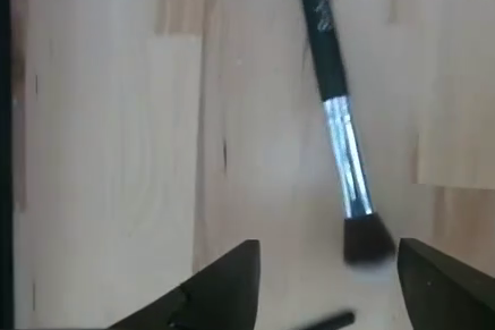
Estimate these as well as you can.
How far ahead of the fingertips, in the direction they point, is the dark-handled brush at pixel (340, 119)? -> 0.048 m
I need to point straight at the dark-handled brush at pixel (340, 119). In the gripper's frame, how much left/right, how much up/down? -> 0.005 m right / 0.033 m up
